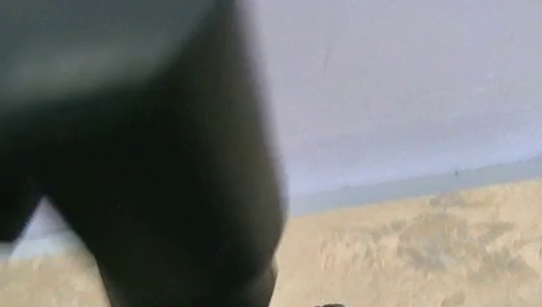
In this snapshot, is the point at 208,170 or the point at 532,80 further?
the point at 532,80

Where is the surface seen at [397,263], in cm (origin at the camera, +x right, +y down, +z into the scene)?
(6.1, 5.4, 28.8)

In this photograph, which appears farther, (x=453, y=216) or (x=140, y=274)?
(x=453, y=216)

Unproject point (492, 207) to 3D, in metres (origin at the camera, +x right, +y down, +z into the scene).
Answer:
(0.116, 0.029, 0.313)

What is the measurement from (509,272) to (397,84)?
0.108 metres

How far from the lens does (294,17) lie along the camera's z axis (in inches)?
10.88

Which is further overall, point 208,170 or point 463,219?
point 463,219

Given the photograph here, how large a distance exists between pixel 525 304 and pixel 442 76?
120 mm

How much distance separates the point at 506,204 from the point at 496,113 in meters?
0.052

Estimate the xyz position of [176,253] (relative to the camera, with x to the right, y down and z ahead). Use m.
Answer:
(-0.010, 0.011, 0.064)

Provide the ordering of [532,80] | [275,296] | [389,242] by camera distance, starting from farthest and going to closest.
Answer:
[532,80] → [389,242] → [275,296]

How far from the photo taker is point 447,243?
0.296 m

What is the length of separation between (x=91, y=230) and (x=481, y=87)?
0.293m

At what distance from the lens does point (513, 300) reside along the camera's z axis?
268 mm

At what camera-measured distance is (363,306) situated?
270mm

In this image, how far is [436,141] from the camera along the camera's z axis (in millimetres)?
336

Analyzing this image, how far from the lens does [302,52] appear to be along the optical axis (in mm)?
288

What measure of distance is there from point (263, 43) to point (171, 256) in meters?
0.226

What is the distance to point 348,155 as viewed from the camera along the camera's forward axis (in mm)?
330

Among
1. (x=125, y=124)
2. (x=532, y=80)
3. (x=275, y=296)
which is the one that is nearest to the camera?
(x=125, y=124)

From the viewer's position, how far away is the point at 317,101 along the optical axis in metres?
0.307

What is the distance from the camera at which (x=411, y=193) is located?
326mm

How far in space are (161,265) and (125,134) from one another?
0.020 metres
